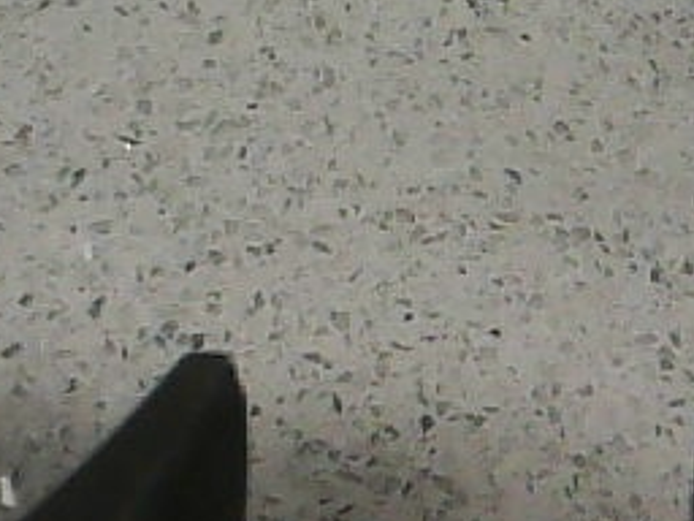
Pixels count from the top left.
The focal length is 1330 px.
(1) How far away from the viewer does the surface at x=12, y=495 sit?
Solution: About 19.6cm
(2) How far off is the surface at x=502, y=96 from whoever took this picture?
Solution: About 23.1cm
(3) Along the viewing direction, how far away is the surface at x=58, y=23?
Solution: About 22.7cm
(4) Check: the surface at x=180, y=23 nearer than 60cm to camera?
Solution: Yep
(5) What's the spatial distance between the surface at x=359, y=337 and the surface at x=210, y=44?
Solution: About 5.8cm
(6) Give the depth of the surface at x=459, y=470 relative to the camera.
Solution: About 20.4cm
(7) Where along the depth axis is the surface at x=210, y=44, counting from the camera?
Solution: About 22.9cm
